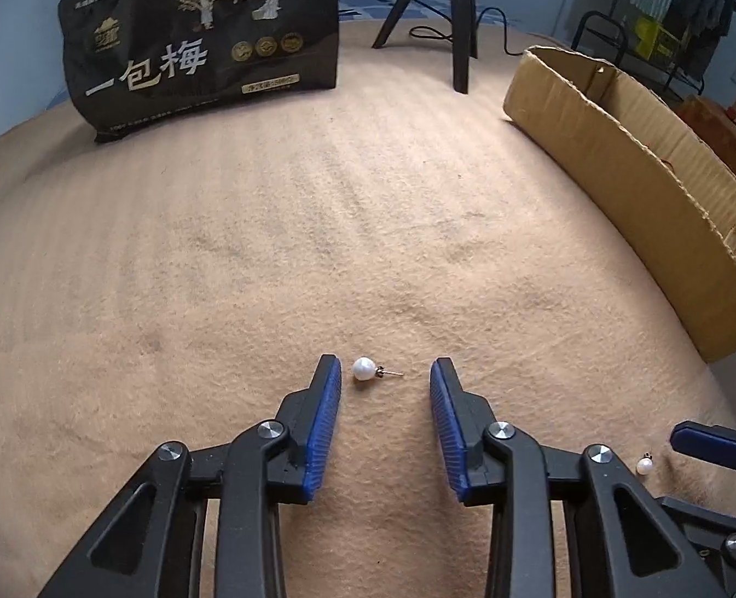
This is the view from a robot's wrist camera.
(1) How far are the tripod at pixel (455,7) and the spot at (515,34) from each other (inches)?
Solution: around 12.6 in
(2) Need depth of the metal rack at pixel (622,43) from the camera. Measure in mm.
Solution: around 916 mm
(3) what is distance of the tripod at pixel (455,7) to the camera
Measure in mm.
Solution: around 211 mm
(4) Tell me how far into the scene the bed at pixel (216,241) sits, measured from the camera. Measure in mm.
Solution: around 157 mm
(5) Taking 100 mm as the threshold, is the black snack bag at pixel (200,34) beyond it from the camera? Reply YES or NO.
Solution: YES
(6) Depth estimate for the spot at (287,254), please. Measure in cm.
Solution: around 15.5 cm
